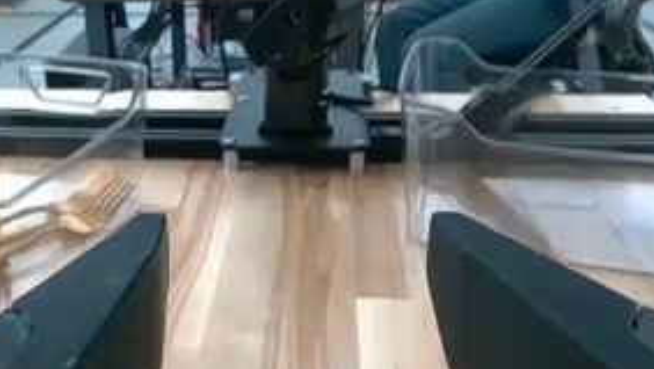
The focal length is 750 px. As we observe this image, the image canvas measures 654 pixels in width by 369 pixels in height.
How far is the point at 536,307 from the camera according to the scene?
8.0 cm

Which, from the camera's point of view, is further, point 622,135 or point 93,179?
point 622,135

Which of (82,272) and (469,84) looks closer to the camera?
(82,272)

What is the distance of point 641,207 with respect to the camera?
0.482m

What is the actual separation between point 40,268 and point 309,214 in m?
0.198

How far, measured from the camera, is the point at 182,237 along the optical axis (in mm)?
534

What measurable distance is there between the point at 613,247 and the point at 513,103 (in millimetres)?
179

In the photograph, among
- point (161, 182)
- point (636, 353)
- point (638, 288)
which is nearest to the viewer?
point (636, 353)

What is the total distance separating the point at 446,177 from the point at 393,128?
174 mm

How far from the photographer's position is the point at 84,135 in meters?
0.659

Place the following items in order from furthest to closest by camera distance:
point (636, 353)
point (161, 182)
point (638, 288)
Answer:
point (161, 182) → point (638, 288) → point (636, 353)

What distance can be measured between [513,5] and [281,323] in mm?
1336

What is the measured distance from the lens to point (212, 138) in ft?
2.171

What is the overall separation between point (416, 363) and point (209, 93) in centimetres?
44.2

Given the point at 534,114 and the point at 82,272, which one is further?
the point at 534,114

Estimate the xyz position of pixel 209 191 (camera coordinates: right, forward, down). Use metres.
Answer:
(-0.095, 0.601, 0.005)

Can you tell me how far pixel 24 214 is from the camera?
1.688 feet

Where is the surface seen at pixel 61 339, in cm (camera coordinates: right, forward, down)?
(-2.4, 6.6, 1.4)

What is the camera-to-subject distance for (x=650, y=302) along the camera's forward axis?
480 millimetres

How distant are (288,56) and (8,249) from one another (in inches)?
10.56

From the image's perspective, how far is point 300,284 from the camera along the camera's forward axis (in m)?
0.486

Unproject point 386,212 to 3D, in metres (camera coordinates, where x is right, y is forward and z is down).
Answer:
(0.042, 0.575, 0.019)

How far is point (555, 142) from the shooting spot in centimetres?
63.3
